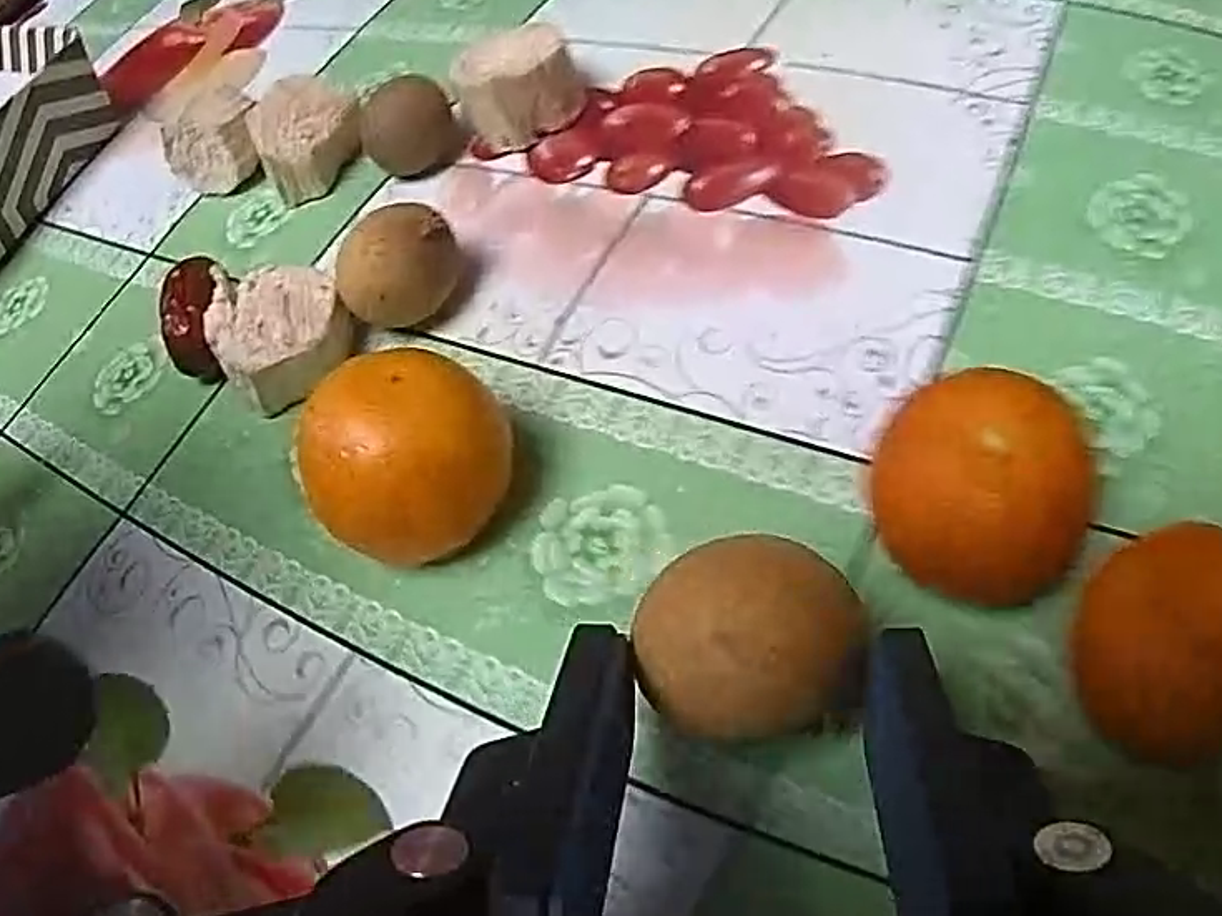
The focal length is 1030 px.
**Question:** Relative position in the image: is the tan round fruit @ (745, 634) right or left of the orange @ (985, 484)?
**Answer:** left

**Question:** Does the orange @ (985, 484) stay within the width that fits between gripper fingers opened to 0.6 inches?
**Answer:** no

**Question:** Does the tan round fruit @ (745, 634) measure less than 0.6 inches in width?
**Answer:** no

**Question:** When the tan round fruit @ (745, 634) is moved to the orange @ (985, 484), is the motion up or down in the image?
**Answer:** up

